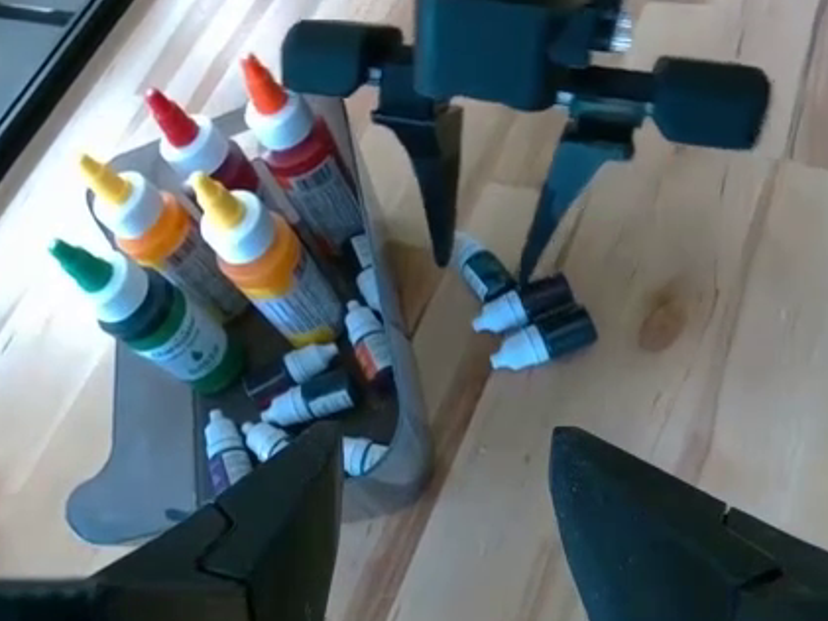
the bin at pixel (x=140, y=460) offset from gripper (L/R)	5.8 inches to the left.
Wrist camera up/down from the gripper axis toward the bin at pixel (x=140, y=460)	Down.
